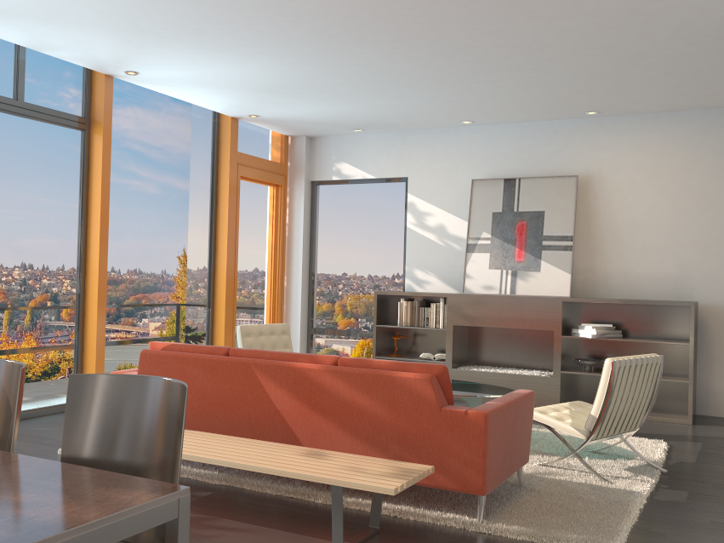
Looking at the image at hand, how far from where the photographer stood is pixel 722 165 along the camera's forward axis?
305 inches

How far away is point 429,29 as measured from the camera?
5.56m

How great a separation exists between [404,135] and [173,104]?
2.84 meters

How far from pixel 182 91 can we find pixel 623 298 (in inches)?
201

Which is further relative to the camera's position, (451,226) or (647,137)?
(451,226)

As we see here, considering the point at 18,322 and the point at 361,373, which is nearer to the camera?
the point at 361,373

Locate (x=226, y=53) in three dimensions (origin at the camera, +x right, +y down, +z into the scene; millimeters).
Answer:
(-1128, -1819, 6274)

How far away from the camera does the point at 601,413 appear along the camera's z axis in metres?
4.91

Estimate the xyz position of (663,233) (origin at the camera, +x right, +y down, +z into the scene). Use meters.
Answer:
(3.17, -0.40, 7.99)

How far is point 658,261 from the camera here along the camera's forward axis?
8.01m

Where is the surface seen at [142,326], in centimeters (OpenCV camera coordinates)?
(-228, 57, 782)

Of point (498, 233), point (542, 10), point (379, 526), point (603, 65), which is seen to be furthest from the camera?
point (498, 233)

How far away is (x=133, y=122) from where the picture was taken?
25.1ft

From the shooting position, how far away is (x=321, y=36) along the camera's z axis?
578 centimetres

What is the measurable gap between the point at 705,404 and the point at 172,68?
6204 mm

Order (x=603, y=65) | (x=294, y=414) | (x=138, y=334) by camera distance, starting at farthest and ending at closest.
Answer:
1. (x=138, y=334)
2. (x=603, y=65)
3. (x=294, y=414)

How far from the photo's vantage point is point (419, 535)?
12.6 ft

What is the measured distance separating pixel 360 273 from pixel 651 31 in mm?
4993

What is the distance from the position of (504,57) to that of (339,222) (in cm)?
406

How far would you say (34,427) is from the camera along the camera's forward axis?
6.17 m

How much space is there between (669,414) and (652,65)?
11.3 feet

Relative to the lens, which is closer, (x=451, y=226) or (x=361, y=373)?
(x=361, y=373)

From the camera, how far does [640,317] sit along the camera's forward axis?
7.92 meters
